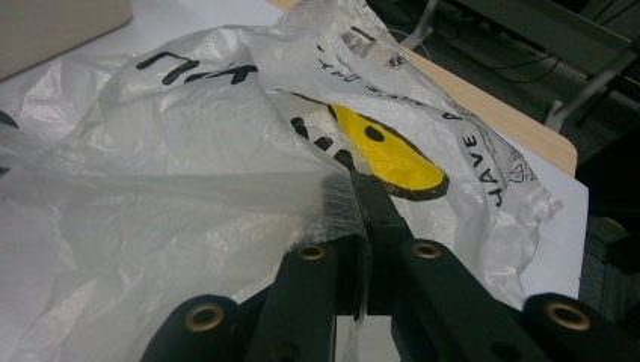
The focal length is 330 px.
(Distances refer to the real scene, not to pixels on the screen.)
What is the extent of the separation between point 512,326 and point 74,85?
0.336 meters

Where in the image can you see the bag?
[187,136]

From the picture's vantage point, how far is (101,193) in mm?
208

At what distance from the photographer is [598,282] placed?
3.219ft

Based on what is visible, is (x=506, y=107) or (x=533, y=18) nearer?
(x=506, y=107)

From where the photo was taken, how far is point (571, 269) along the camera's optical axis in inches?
11.28

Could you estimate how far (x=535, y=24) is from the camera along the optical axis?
1339 millimetres

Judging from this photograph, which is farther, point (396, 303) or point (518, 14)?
point (518, 14)

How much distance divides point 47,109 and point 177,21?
17.8 centimetres

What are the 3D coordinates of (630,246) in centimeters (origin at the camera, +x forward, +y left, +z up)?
(96.3, -92.2, -19.2)

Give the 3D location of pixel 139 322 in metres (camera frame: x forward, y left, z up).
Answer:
(0.187, 0.103, -0.081)

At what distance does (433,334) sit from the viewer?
0.055 m

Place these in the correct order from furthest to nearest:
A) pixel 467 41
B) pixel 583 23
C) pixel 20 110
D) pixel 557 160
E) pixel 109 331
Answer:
pixel 467 41, pixel 583 23, pixel 557 160, pixel 20 110, pixel 109 331

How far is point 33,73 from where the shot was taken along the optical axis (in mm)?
293

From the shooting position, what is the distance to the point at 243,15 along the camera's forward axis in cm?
40.3

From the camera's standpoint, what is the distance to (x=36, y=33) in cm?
28.2

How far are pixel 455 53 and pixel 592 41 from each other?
0.532 metres

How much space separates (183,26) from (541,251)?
43.3 cm
